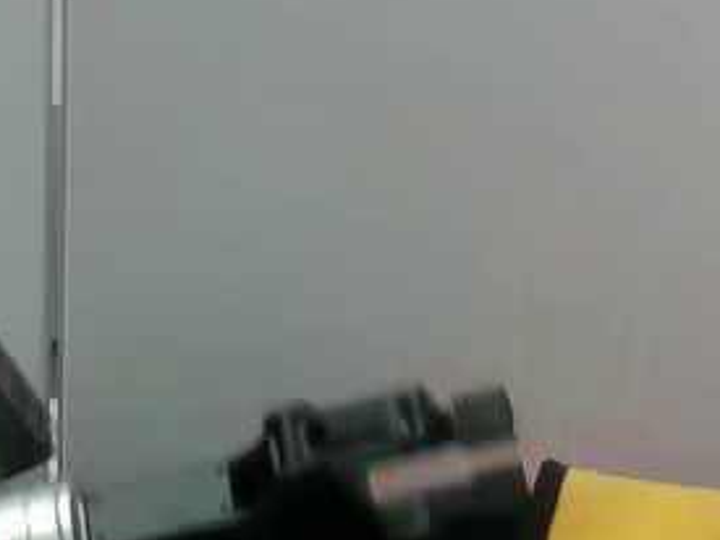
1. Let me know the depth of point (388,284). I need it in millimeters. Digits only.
786
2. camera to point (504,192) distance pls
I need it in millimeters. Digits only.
804
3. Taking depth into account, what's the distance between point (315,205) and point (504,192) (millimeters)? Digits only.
99
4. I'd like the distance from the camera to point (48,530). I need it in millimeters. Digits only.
484
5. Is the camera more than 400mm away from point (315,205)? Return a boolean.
true
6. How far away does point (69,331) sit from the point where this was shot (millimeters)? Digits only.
730
